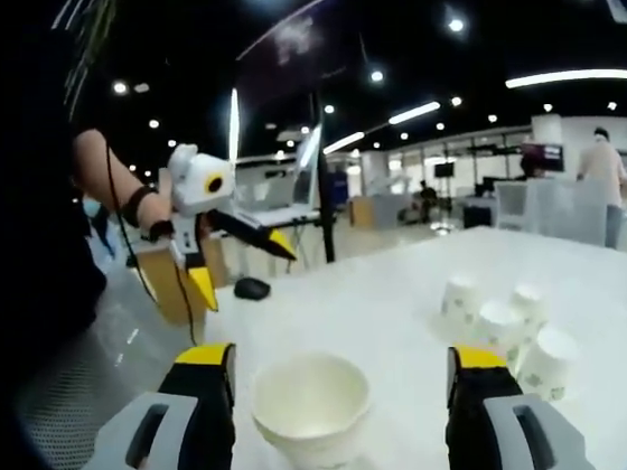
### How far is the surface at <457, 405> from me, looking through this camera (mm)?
59 mm.

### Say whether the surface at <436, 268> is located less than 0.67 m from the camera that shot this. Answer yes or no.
Yes.

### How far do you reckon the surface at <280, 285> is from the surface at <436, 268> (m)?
0.39 m.

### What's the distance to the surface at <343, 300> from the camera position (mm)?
437 mm.

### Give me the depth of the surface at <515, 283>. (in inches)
14 in.

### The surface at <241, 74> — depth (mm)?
770 mm.

